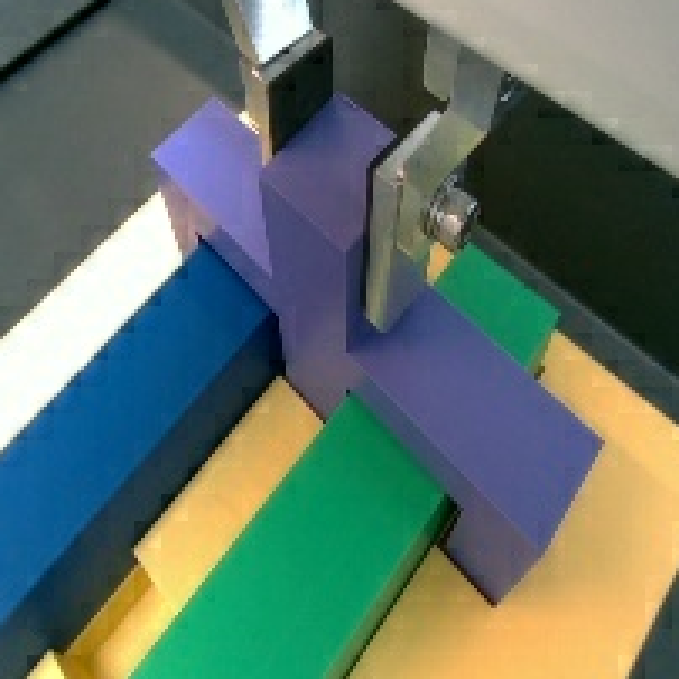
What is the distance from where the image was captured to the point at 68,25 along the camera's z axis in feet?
1.333

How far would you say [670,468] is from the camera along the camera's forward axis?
0.177 meters

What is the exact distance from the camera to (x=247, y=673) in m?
0.129

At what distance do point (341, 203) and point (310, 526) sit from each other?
2.62 inches

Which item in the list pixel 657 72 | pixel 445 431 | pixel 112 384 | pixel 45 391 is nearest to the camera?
pixel 657 72

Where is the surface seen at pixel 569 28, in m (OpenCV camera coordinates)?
(0.029, -0.029, 0.068)

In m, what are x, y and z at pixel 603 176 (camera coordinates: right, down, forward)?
(0.119, -0.055, 0.244)

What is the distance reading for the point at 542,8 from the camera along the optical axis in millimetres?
69

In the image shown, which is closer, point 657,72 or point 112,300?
point 657,72

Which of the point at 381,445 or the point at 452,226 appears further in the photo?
the point at 381,445

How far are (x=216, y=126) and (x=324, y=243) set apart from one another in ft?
0.279

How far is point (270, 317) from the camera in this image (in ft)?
0.583

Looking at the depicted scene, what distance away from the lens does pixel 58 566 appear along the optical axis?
14.6 cm

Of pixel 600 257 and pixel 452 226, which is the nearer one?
pixel 452 226

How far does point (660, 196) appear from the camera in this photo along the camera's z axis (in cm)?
23.1

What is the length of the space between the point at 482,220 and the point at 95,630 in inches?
9.31

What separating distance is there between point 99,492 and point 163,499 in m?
0.026

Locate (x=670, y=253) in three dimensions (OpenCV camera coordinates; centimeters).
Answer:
(14.4, -2.8, 23.5)

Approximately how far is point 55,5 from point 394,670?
1.411 feet

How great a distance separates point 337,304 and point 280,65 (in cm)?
4.7

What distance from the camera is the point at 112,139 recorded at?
0.343m

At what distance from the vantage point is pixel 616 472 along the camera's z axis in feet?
0.580

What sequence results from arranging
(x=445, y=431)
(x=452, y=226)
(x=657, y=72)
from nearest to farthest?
(x=657, y=72) → (x=452, y=226) → (x=445, y=431)
